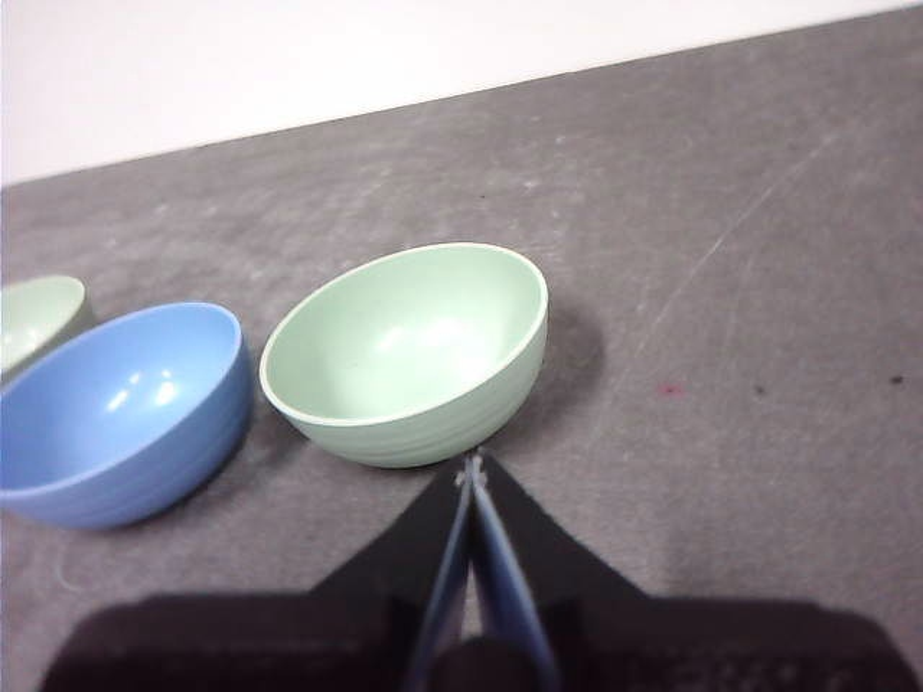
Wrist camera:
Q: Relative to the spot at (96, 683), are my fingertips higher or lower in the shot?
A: higher
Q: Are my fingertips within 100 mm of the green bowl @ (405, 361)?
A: no
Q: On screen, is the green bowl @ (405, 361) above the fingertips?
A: yes
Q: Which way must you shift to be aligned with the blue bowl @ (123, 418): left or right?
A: left
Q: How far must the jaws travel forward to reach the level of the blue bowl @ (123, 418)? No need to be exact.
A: 8 in
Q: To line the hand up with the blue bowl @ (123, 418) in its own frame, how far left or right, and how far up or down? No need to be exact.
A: left by 8 in, down by 4 in
